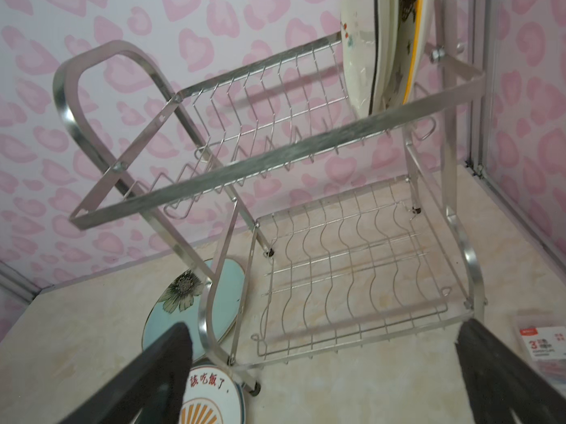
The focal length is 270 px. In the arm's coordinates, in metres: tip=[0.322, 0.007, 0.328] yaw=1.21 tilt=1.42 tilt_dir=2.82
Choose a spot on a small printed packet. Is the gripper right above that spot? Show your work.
Small printed packet: at (548, 344)
Spot straight below the gripper: below the image
Error right in the image ≈ 0.178 m
Error up in the image ≈ 0.097 m
Image right, in the arm's axes = (cos(yaw), sin(yaw)) = (cos(1.21), sin(1.21)) = (0.353, 0.936)
Image up, in the arm's axes = (-sin(yaw), cos(yaw)) = (-0.936, 0.353)
Move = error right * image right + error up * image up = 0.178 * (0.353, 0.936) + 0.097 * (-0.936, 0.353) = (-0.028, 0.201) m
Target = tip + move = (0.322, 0.007) + (-0.028, 0.201) = (0.294, 0.208) m
Length of the move = sqrt((-0.028)^2 + 0.201^2) = 0.203 m
Lined up (within 0.02 m)? 0.203 >= 0.02, so no
